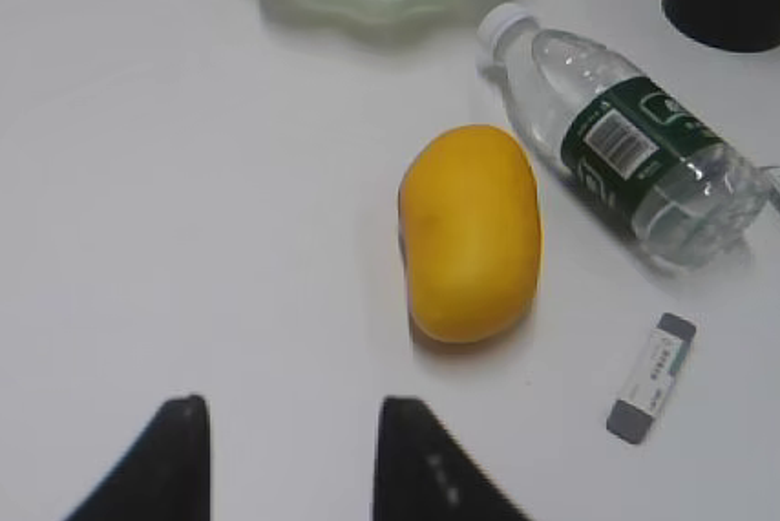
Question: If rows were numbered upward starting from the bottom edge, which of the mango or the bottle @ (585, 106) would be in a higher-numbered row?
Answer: The bottle.

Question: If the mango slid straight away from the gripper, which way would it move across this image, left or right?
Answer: Right.

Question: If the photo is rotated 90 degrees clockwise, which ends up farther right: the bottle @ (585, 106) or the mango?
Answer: The bottle.

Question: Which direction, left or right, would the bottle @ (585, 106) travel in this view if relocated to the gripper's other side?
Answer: Left.

